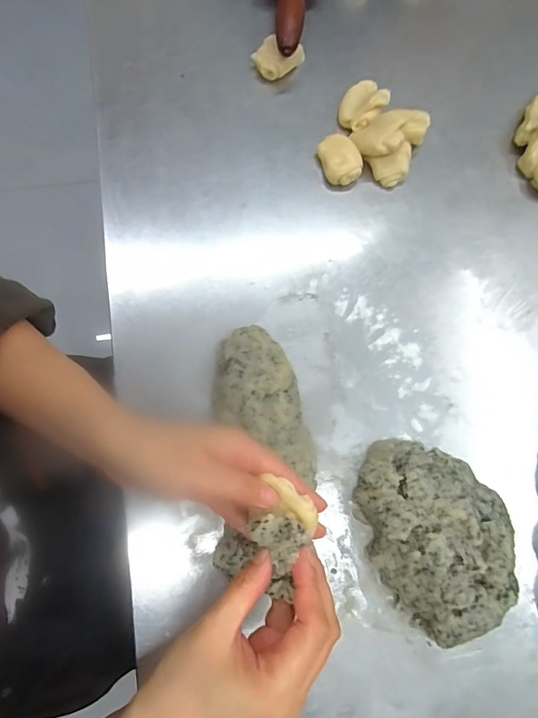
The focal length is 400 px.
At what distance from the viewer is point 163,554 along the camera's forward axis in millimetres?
311

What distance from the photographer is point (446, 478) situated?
316 millimetres

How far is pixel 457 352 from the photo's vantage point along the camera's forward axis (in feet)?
1.218

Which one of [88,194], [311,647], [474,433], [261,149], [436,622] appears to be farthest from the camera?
[88,194]

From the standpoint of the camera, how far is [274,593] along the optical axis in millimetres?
237

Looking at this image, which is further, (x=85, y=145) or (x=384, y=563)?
(x=85, y=145)

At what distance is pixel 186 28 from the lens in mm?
439

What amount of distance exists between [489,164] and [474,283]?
12.7 centimetres

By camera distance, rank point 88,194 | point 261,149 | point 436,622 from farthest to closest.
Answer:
1. point 88,194
2. point 261,149
3. point 436,622

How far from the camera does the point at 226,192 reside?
0.389m

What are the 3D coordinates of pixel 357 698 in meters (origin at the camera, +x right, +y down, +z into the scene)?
(0.066, 0.261, 0.299)

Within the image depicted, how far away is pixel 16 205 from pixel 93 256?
283 mm

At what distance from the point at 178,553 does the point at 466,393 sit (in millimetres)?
279

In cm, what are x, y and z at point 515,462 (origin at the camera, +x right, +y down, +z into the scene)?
(20.7, 9.1, 36.1)

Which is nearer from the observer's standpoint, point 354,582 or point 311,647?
point 311,647

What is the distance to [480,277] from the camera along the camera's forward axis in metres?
0.388

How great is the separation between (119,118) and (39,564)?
0.416 metres

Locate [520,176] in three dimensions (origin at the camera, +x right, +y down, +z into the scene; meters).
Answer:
(0.235, -0.170, 0.420)

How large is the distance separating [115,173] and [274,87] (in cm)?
18.3

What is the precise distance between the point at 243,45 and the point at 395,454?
428mm

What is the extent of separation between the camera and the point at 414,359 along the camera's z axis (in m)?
0.366

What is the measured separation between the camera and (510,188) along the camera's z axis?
417mm

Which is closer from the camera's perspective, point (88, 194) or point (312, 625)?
point (312, 625)
